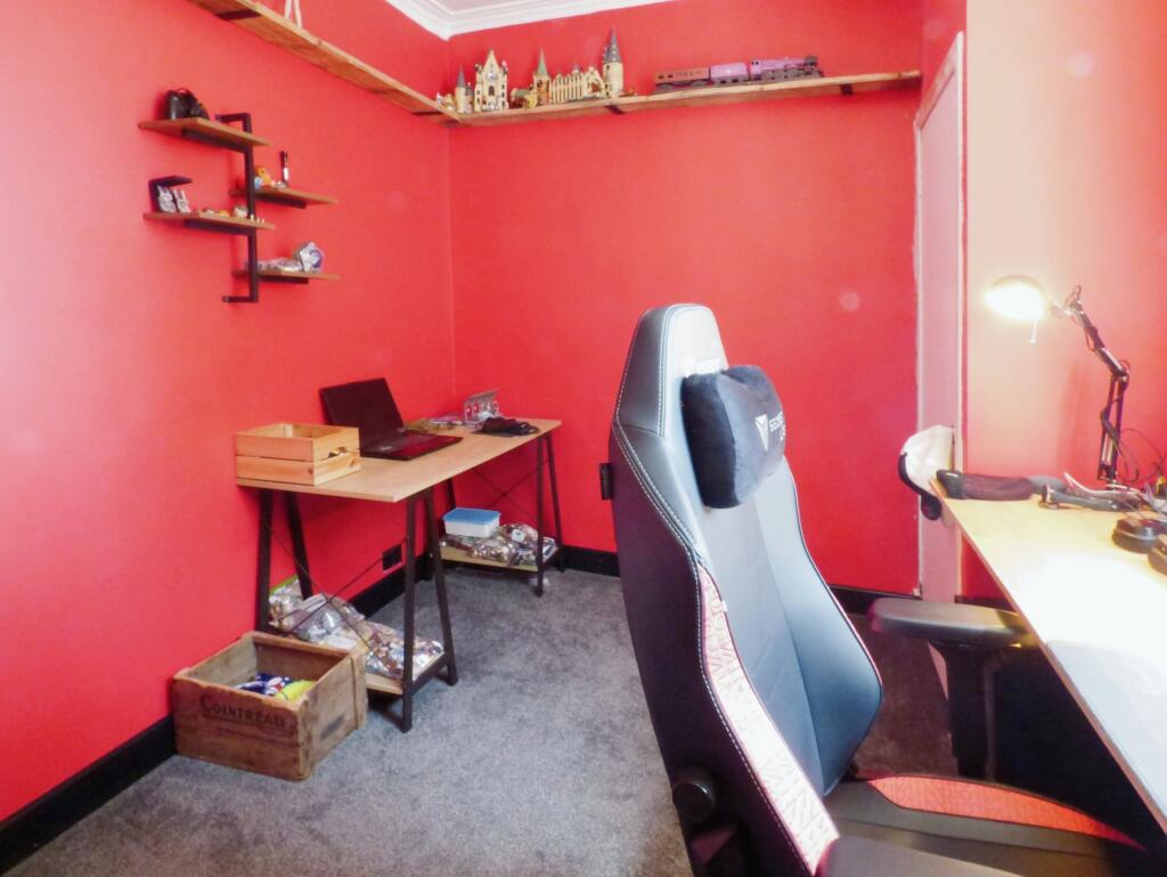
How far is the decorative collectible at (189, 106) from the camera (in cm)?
192.3
